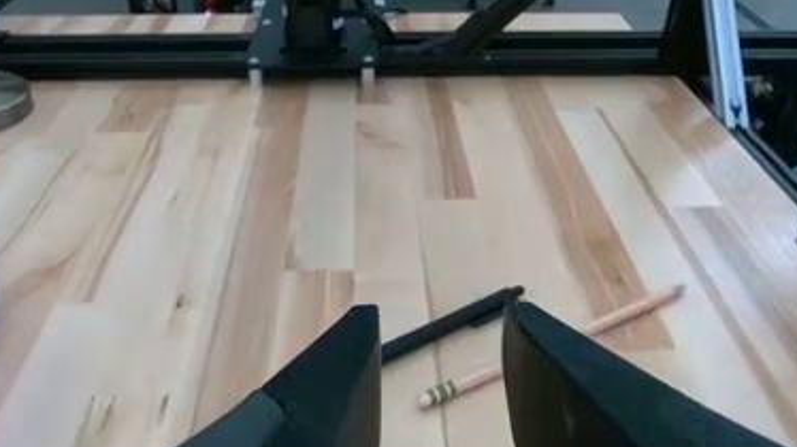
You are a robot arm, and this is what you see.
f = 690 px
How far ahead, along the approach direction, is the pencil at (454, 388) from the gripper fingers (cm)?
20.6 cm
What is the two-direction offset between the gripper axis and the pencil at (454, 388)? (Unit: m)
right 0.024 m and down 0.149 m
